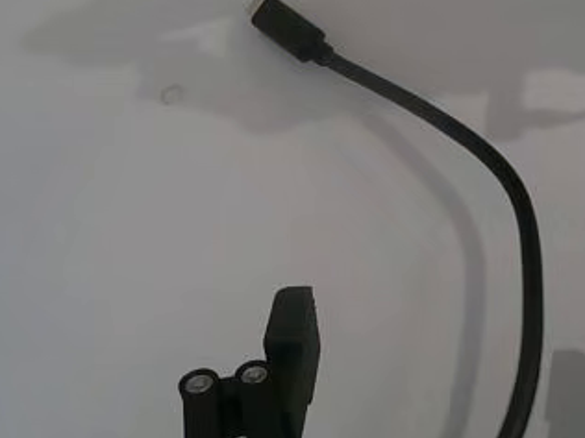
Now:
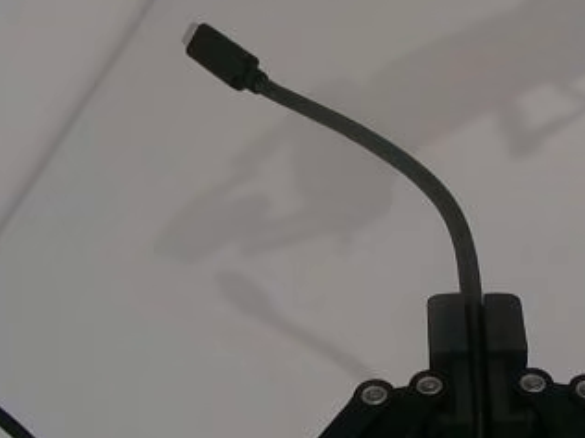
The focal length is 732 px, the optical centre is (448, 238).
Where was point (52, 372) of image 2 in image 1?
out of view
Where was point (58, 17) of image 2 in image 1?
out of view
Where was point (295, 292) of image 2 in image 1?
[116, 134]
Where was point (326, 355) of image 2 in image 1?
[152, 222]
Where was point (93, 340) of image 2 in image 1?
out of view
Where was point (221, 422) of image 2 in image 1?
out of view
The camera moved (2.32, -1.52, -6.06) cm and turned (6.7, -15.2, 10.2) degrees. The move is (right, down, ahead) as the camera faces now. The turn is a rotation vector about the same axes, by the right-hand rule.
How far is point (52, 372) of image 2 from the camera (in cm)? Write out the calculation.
Same point in image 1: out of view, so can't triangulate
Depth by eye ≈ 36.1 cm
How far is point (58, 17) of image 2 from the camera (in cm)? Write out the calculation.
Same point in image 1: out of view, so can't triangulate
Depth by eye ≈ 50.2 cm
